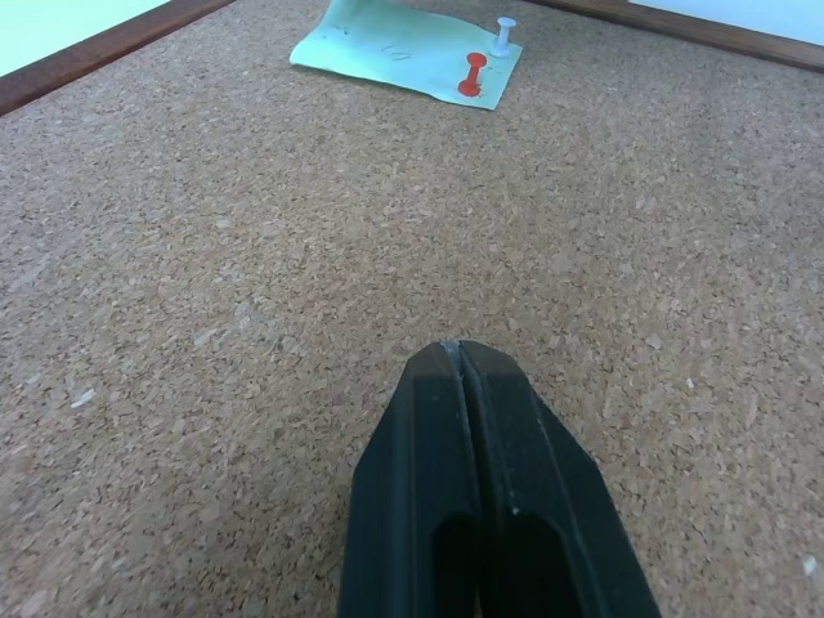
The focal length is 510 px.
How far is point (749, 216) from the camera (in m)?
0.136
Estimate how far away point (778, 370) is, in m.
0.106
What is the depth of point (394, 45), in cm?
18.9
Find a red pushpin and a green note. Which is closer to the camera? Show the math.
Red pushpin: at (473, 74), depth ~ 16.7 cm
Green note: at (386, 50), depth ~ 18.7 cm
Comparison: 16.7 < 18.7
Closer: red pushpin
